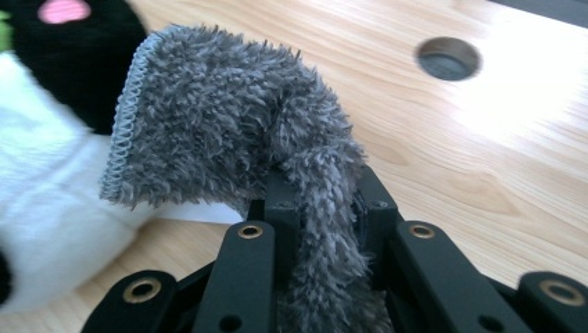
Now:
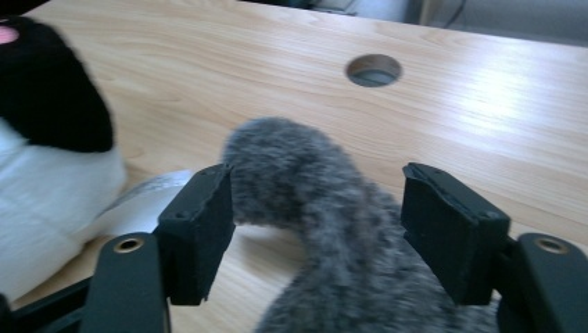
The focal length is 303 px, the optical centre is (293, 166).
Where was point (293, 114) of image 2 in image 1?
[356, 102]
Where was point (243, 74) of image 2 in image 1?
[298, 44]
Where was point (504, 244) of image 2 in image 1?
on the gripper
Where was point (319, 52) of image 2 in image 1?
[385, 26]
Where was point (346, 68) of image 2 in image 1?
[415, 51]
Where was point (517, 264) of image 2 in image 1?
on the gripper
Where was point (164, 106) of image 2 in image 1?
hidden
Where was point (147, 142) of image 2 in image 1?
hidden
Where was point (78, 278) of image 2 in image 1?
[133, 263]
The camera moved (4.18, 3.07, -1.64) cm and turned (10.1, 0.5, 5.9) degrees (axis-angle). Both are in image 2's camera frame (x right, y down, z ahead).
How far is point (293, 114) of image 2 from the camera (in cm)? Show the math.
Same point in image 1: (356, 102)
Lens distortion: small
Without the rotation = (356, 102) rotated by (-10.1, -0.5, -5.9) degrees = (348, 151)
Parallax in x = 348 - 293 = 55 px
Pixels from centre = 348 - 293 = 55 px
Depth = (focal length · move right - pixels from centre · move ahead) / parallax = (303 · 4.18 - 55 · (-1.64)) / 55 = (1266.54 - (-90.2)) / 55 = 1356.74 / 55 = 24.7 cm
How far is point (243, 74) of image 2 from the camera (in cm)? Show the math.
Same point in image 1: (298, 44)
Lens distortion: small
Without the rotation = (298, 44) rotated by (-10.1, -0.5, -5.9) degrees = (286, 103)
Parallax in x = 286 - 243 = 43 px
Pixels from centre = 286 - 293 = -7 px
Depth = (focal length · move right - pixels from centre · move ahead) / parallax = (303 · 4.18 - (-7) · (-1.64)) / 43 = (1266.54 - 11.48) / 43 = 1255.06 / 43 = 29.2 cm
